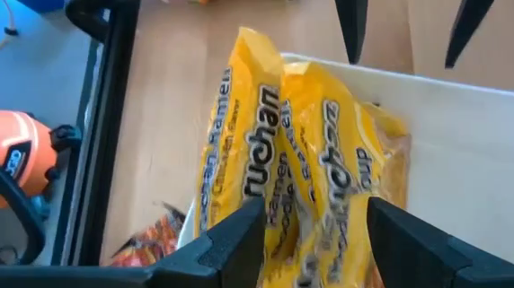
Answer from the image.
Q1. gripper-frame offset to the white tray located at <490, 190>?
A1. Right by 0.121 m / down by 0.029 m / forward by 0.072 m.

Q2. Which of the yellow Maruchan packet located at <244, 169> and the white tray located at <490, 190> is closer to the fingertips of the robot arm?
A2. The yellow Maruchan packet.

